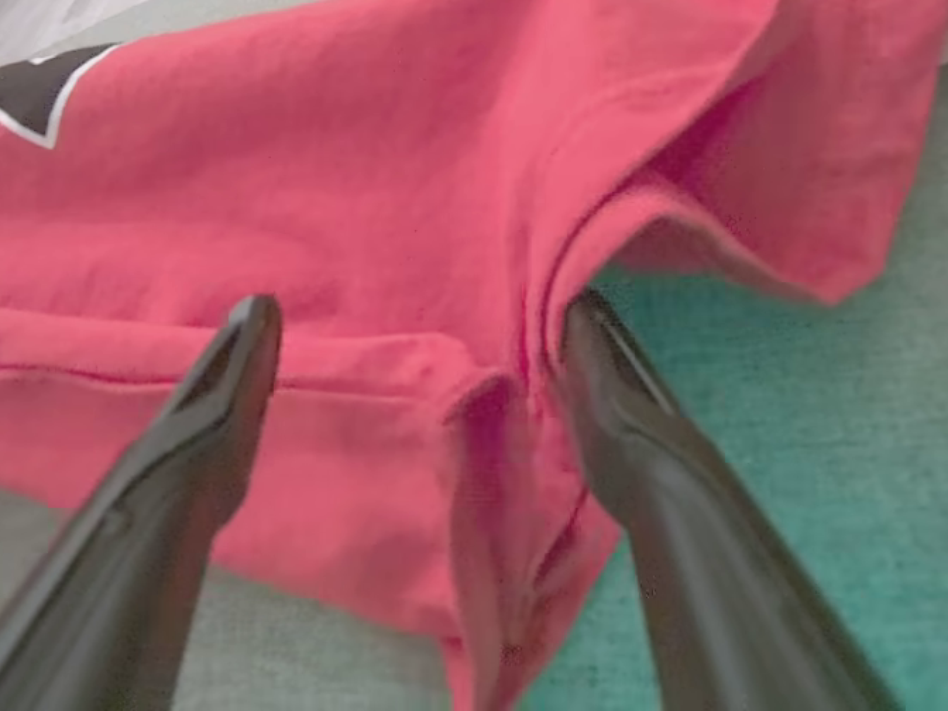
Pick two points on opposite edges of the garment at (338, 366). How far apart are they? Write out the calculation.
Physical size ≈ 12.8 cm
Edge pixels: (230, 21), (422, 632)
Apparent size = √((422 − 230)² + (632 − 21)²) = 640 px
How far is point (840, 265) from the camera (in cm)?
12.3
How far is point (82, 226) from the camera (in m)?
0.17
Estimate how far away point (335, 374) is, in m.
0.13
